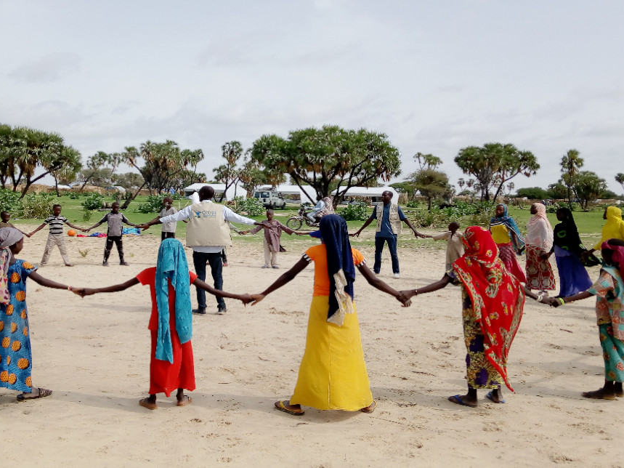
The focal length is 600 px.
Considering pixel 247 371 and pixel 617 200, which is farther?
pixel 617 200

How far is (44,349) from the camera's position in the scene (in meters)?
6.69

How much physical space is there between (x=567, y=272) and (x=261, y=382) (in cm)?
604

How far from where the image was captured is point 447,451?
4240 millimetres

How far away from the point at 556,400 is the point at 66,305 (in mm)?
6994

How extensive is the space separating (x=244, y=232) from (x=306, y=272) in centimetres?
461

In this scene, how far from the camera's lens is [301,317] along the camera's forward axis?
8.72 m

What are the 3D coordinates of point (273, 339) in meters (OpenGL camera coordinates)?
(-0.48, -1.30, -7.46)

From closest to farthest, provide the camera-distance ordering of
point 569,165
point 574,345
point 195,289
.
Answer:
1. point 574,345
2. point 195,289
3. point 569,165

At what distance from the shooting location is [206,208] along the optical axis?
26.8 feet

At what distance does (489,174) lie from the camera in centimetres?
6948

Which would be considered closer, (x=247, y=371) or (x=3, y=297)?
(x=3, y=297)

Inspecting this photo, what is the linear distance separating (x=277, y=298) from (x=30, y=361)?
5.65m

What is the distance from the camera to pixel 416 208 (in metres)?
55.6

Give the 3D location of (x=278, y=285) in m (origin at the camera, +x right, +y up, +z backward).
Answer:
(-0.29, -0.44, -5.14)

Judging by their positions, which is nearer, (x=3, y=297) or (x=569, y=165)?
(x=3, y=297)

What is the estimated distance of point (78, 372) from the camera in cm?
585

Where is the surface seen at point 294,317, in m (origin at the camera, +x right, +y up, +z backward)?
(-0.26, -1.21, -8.75)

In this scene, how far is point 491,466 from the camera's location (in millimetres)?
4023

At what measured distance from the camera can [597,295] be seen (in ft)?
17.6

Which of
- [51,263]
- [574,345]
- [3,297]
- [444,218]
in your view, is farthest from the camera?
[444,218]

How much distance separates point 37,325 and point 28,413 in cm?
352

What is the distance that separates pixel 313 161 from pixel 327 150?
165cm
